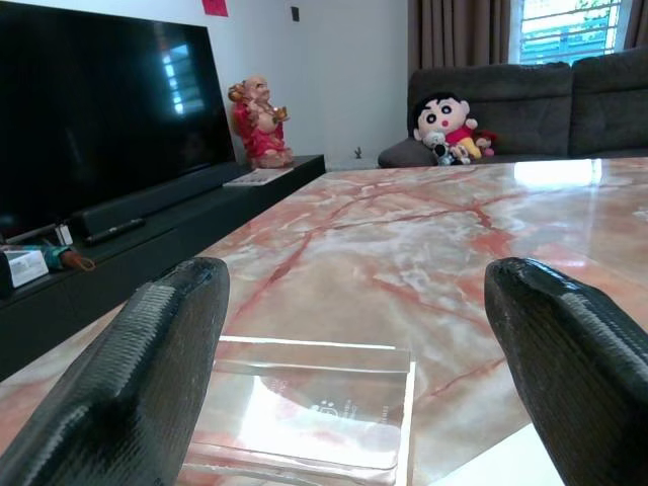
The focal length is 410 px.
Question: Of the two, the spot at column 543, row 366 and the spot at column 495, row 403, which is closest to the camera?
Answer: spot at column 543, row 366

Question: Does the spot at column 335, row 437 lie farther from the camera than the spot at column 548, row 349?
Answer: yes

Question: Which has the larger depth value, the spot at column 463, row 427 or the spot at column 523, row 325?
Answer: spot at column 463, row 427

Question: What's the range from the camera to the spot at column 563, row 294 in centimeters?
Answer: 7.4

